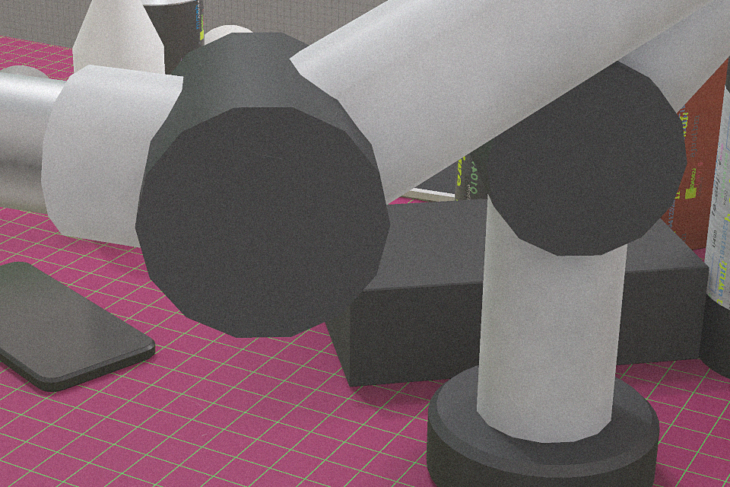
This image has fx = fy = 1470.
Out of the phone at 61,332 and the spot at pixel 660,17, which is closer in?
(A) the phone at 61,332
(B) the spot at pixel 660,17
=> B
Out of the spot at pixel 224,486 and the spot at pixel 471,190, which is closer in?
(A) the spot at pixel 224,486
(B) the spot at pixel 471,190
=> A
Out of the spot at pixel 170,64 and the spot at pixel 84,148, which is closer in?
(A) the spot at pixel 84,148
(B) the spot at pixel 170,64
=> A
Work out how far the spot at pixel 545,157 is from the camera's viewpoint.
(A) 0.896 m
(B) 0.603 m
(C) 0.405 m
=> B
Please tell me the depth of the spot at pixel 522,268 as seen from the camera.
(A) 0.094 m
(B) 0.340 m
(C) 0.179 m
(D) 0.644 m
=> D
